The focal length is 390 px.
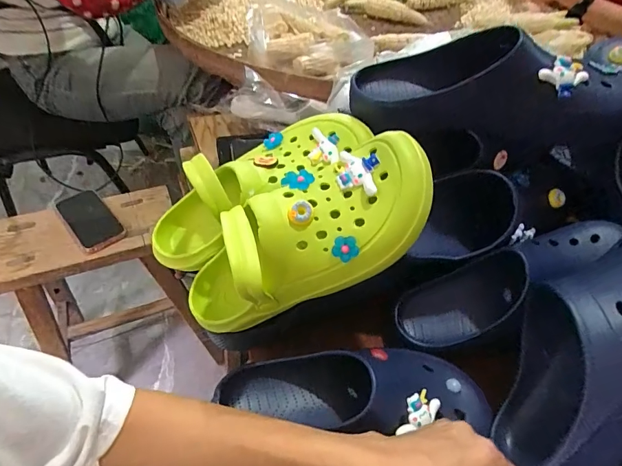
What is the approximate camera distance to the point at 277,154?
1.477 feet

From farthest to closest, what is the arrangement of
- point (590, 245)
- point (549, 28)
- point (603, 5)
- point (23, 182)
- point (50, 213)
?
1. point (23, 182)
2. point (603, 5)
3. point (549, 28)
4. point (50, 213)
5. point (590, 245)

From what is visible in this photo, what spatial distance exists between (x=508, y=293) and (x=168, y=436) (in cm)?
39.0

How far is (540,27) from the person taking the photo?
0.88 m

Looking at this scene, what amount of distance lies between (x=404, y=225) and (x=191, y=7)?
43.82 inches

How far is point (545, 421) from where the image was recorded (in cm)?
37.9

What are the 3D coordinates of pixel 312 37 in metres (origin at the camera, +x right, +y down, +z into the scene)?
(0.002, -0.381, 0.757)

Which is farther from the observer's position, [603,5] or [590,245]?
[603,5]

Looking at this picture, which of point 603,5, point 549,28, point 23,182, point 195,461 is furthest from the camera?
point 23,182

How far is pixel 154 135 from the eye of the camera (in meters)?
1.81

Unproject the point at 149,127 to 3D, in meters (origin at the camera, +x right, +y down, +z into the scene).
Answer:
(-0.744, -0.487, 1.792)

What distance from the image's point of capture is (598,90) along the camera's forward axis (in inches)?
15.98

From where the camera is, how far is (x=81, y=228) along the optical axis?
81.0 centimetres

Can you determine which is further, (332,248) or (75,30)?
(75,30)

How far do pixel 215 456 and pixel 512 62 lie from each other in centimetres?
44.7

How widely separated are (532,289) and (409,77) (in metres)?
0.28

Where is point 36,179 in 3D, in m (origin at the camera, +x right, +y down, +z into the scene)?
(-1.185, -0.230, 1.680)

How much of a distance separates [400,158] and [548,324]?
0.23 m

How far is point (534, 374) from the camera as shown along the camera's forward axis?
396 mm

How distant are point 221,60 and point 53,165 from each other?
133.3cm

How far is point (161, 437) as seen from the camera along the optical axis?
11.63 inches

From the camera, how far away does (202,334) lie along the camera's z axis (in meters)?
0.98
